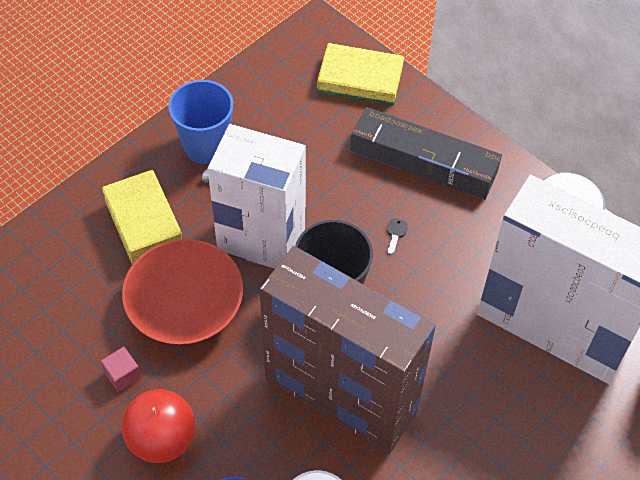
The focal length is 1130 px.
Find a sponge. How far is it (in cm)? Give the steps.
Location: (360, 74)
Endpoints: (321, 67), (399, 81)
Span in pixels = √((399 − 321)² + (81 − 67)²) = 79 px
Real span ≈ 10.1 cm
Distance from the camera = focal length × real span / span in pixels = 1130 × 10.1 / 79 = 144.5 cm
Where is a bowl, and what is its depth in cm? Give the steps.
Location: (182, 291)
Endpoints: (122, 291), (242, 291)
Span in pixels = 242 − 122 = 120 px
Real span ≈ 13.3 cm
Distance from the camera = focal length × real span / span in pixels = 1130 × 13.3 / 120 = 125.2 cm
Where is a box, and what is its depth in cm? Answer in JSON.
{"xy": [566, 278], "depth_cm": 112.9}
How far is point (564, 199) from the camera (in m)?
1.117
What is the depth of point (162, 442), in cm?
113.3
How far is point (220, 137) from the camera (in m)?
1.344
